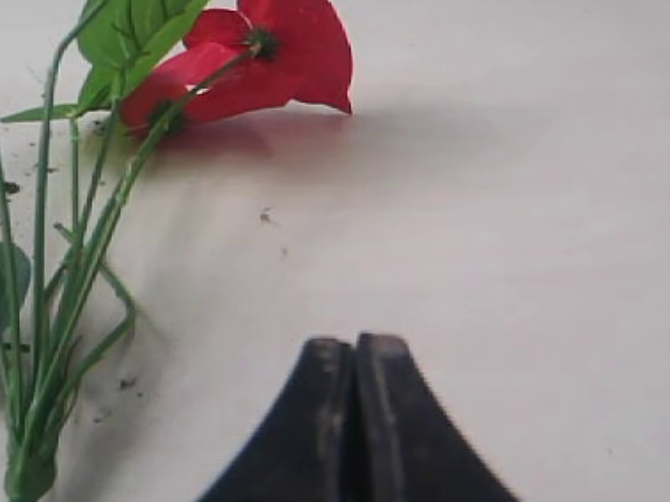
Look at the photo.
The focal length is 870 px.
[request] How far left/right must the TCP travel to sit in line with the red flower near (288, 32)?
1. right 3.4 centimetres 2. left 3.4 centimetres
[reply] 2
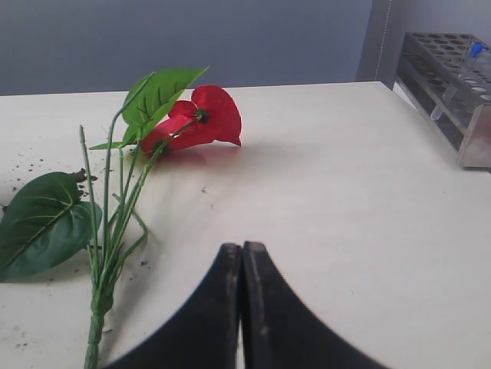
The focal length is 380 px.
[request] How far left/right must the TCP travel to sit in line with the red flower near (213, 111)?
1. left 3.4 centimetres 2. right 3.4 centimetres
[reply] 1
